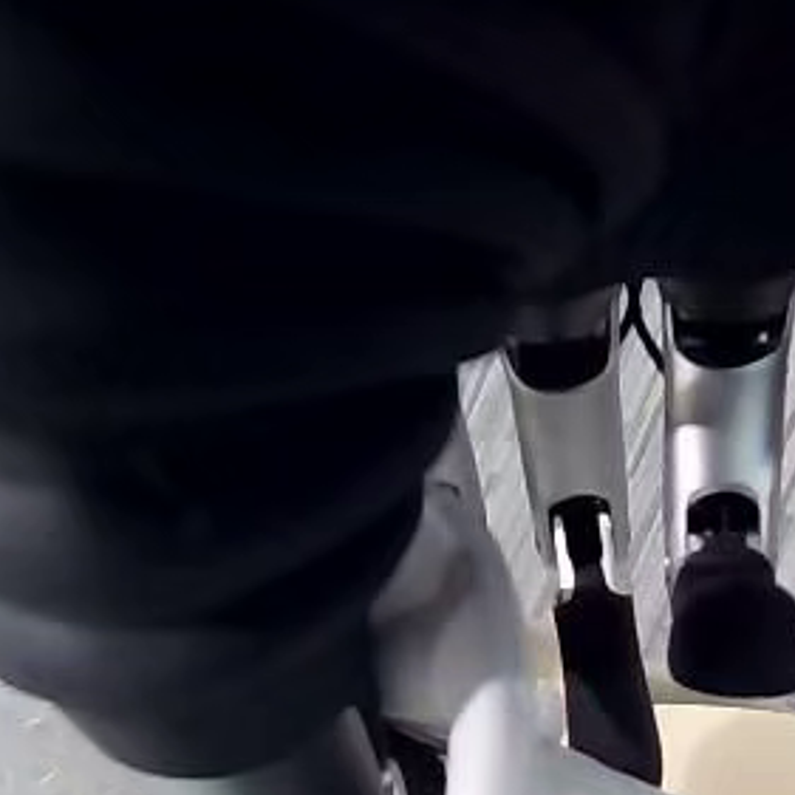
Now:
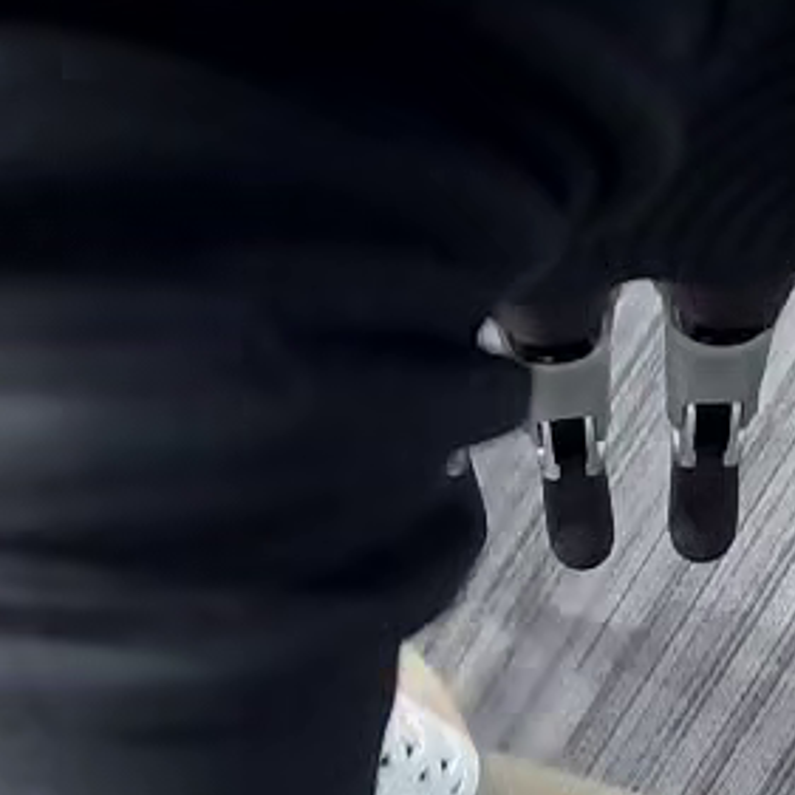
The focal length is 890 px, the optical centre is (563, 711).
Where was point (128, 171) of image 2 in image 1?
on the gripper
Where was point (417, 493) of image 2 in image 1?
on the gripper
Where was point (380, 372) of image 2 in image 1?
on the gripper
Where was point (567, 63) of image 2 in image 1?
on the gripper
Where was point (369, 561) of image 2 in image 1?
on the gripper
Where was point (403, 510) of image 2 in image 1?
on the gripper
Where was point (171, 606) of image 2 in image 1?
on the gripper
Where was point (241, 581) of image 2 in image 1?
on the gripper
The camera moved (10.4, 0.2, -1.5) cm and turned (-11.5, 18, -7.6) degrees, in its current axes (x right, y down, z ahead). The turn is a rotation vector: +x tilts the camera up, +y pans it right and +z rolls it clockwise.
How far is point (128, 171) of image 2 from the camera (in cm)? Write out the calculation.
Same point in image 1: it moves with the camera, so can't triangulate
Depth by eye ≈ 4.2 cm
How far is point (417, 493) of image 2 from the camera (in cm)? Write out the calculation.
Same point in image 1: it moves with the camera, so can't triangulate
Depth by eye ≈ 6.2 cm
